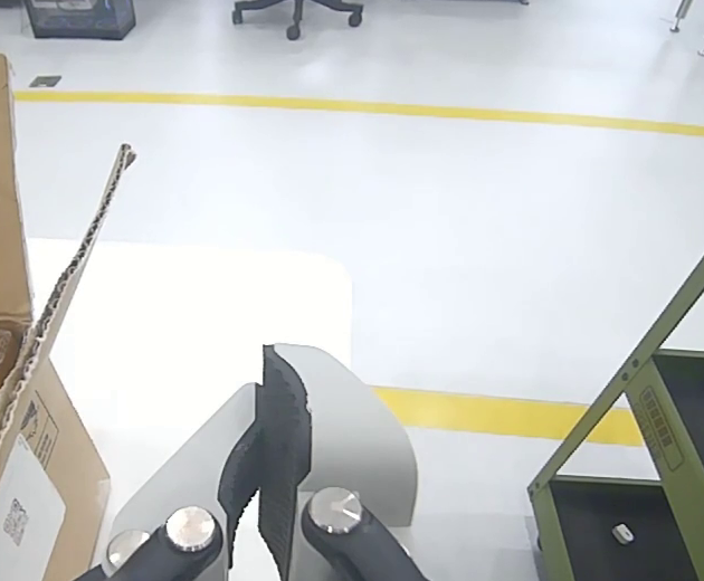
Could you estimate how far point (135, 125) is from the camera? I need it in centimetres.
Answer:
I'd say 208.0 centimetres.
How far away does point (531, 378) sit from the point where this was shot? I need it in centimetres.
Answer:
131.4 centimetres from the camera.
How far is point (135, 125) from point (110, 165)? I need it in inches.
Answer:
Looks like 11.6 inches.
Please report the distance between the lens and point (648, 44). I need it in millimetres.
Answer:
Roughly 2988 millimetres from the viewpoint.
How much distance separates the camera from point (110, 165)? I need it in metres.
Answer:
Roughly 1.857 metres.
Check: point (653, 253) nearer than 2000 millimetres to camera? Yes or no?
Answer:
Yes
